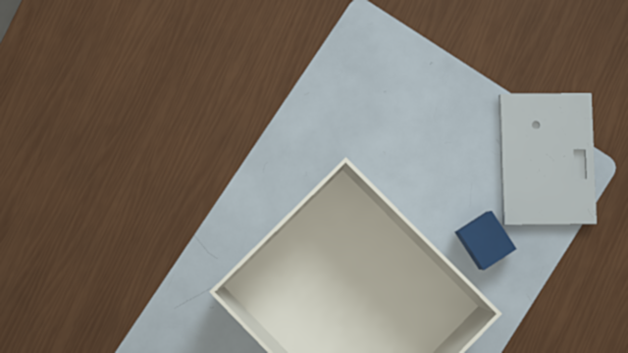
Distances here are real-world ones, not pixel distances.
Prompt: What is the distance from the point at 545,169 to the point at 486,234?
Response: ~9.7 centimetres

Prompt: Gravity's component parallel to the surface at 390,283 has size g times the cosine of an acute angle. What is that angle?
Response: ~90°

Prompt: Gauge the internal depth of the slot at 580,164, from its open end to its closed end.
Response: ~0.4 centimetres

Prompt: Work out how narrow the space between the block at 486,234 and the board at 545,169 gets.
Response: ~0.7 centimetres

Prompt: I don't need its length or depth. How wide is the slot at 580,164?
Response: ~1.3 centimetres

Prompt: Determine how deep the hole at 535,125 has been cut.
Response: ~0.3 centimetres

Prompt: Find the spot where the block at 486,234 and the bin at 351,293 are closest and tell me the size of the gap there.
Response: ~2.5 centimetres

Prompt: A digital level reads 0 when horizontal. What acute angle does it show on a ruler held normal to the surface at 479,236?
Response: ~90°

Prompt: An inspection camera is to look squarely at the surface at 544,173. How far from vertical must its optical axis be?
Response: ~0°

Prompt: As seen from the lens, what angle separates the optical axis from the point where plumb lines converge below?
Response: ~5°

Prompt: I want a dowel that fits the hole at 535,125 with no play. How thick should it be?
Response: ~0.9 centimetres

